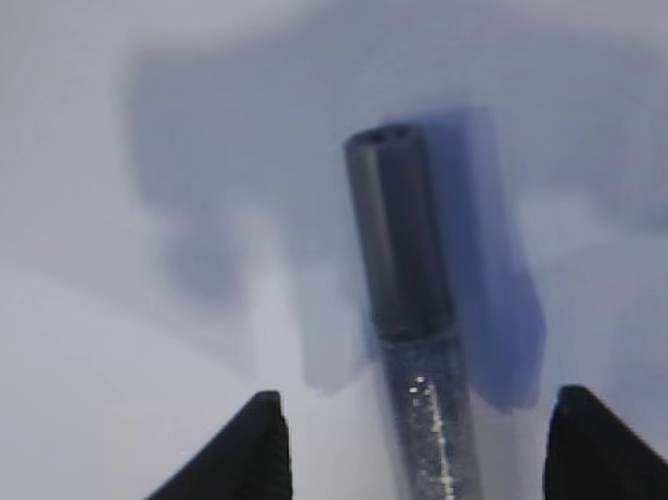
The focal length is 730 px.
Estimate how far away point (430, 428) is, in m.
0.125
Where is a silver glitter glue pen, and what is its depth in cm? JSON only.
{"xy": [385, 159], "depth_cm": 10.6}
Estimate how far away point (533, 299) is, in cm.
12.4
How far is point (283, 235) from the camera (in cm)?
12.6
